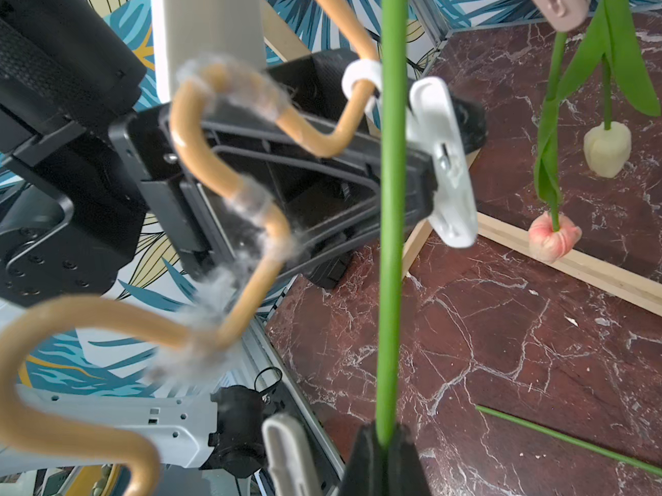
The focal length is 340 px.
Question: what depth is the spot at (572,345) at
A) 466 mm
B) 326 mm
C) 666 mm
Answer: B)

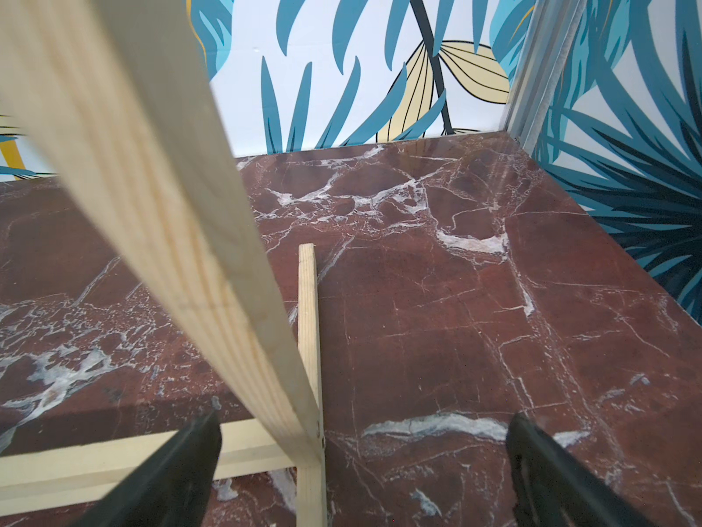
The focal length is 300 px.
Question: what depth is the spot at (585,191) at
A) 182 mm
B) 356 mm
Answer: B)

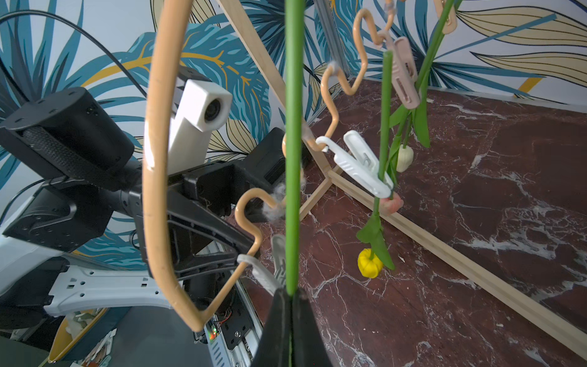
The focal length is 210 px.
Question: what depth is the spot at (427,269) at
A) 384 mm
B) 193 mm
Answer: A)

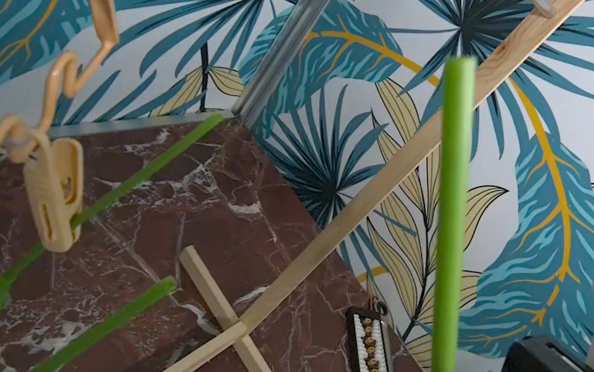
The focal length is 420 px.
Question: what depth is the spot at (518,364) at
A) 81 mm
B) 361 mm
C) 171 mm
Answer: C)

